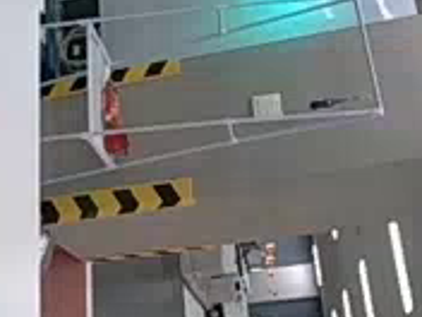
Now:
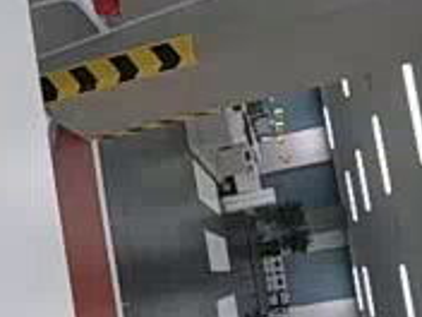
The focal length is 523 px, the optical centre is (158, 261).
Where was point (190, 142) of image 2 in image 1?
[182, 268]
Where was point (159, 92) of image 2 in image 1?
[156, 225]
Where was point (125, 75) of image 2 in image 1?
[126, 208]
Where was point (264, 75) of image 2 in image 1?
[258, 220]
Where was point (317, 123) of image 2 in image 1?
[307, 260]
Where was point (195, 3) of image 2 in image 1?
[198, 152]
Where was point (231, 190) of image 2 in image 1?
out of view
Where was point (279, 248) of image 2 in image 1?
out of view
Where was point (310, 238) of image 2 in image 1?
out of view
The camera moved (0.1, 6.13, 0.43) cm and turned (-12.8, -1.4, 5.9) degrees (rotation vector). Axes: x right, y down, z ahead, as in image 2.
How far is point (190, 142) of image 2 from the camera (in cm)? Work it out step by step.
Match in image 1: (182, 268)
Lens distortion: small
Corrected for the turn = (182, 268) rotated by (12.8, 1.4, -5.9) degrees = (190, 146)
Parallax in y = 146 − 142 = 4 px, too small to triangulate
Depth ≈ 685.8 cm
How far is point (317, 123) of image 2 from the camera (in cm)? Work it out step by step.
Match in image 1: (307, 260)
Lens distortion: small
Corrected for the turn = (307, 260) rotated by (12.8, 1.4, -5.9) degrees = (318, 124)
Parallax in x = 318 − 317 = 1 px, too small to triangulate
Depth ≈ 1195.8 cm
